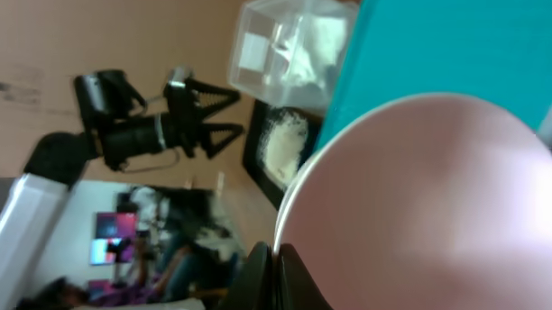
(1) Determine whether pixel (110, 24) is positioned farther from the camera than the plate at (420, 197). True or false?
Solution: True
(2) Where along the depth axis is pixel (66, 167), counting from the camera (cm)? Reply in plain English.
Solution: The distance between the lens and pixel (66, 167) is 37.2 centimetres.
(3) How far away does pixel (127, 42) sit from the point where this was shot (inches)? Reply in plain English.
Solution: The camera sees pixel (127, 42) at a depth of 29.0 inches.
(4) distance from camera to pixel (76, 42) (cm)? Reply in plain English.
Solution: Seen from the camera, pixel (76, 42) lies at a depth of 68.6 centimetres.
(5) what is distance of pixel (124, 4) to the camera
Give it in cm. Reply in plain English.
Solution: Pixel (124, 4) has a depth from the camera of 70.6 centimetres.
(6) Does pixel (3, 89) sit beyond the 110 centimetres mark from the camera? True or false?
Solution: False
